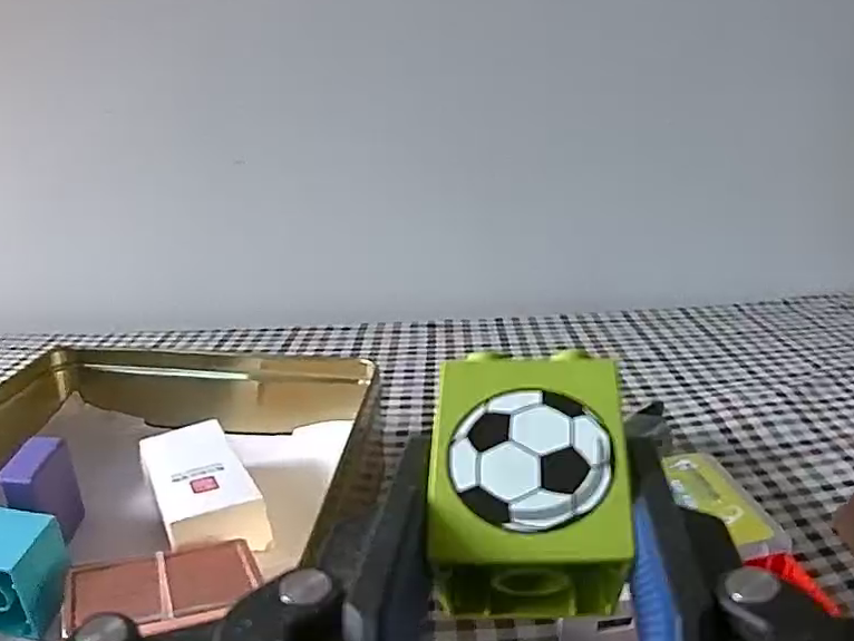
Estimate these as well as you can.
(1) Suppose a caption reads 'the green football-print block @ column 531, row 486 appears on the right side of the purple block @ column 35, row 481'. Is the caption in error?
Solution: No.
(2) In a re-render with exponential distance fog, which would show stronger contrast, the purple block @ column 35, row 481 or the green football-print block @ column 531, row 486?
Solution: The green football-print block.
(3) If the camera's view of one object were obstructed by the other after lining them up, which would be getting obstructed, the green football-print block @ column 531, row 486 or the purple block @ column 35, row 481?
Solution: The purple block.
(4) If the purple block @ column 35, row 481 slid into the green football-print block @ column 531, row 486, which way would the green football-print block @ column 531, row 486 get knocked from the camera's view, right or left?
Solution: Right.
